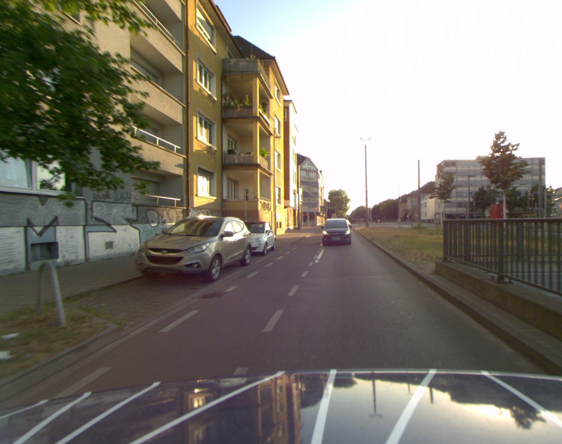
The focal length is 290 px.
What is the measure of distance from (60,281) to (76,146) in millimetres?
5754

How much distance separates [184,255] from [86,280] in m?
2.99

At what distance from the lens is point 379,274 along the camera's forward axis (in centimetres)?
849

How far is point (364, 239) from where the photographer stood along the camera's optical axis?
2213 centimetres

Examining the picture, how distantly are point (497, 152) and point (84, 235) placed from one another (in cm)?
1902

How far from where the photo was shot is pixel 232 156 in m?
22.2

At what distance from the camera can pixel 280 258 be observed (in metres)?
13.2

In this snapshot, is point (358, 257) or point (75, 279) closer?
point (75, 279)

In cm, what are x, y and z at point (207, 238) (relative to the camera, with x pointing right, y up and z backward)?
(-221, -53, -1008)

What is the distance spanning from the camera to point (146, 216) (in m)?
14.0

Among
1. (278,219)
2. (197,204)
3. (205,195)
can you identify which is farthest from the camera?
(278,219)

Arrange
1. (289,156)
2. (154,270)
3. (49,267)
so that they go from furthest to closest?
1. (289,156)
2. (49,267)
3. (154,270)

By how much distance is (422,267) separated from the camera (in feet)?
28.5

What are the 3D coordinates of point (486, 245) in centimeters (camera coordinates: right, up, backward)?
(347, -40, -440)

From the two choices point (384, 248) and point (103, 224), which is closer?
point (103, 224)

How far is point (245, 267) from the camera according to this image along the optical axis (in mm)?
10339

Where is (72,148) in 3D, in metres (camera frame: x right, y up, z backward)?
(-2.89, 1.05, -4.86)

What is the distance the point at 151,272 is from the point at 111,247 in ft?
18.8

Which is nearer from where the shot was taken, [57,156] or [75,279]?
[57,156]

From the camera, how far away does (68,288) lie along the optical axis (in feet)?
24.9

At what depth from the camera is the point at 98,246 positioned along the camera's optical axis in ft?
37.4

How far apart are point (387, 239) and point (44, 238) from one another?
54.8 feet

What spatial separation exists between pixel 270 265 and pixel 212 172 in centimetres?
1076
